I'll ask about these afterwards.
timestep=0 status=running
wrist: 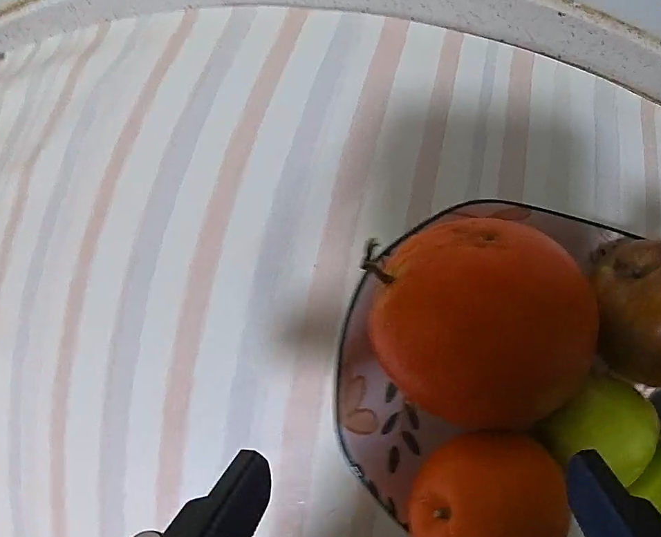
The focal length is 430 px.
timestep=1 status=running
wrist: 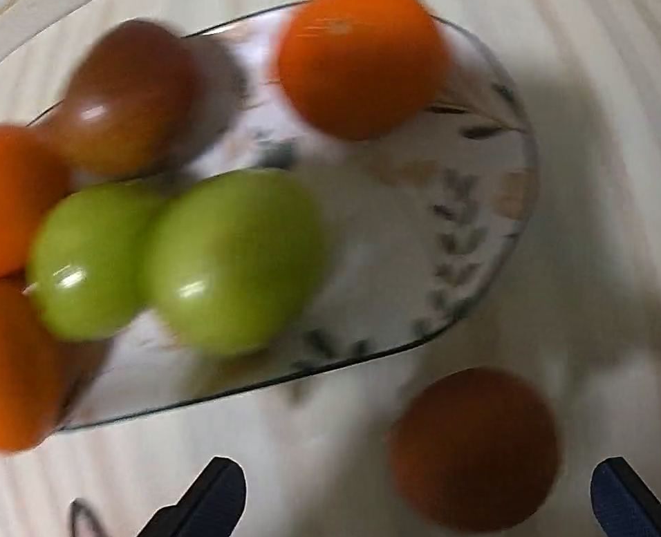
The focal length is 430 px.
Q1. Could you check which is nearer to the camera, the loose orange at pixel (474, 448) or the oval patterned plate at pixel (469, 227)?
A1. The loose orange

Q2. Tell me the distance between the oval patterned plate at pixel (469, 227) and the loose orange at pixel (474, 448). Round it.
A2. 8 cm

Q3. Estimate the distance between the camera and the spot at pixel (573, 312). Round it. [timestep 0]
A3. 12 cm

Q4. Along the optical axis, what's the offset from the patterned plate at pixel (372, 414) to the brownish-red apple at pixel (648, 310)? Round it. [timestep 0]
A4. -4 cm

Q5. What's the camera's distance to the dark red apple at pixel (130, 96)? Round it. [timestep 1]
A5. 12 cm

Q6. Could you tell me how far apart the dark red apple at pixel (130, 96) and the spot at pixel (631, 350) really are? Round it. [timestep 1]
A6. 21 cm

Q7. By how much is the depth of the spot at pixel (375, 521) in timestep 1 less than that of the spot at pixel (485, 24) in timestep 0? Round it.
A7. 8 cm

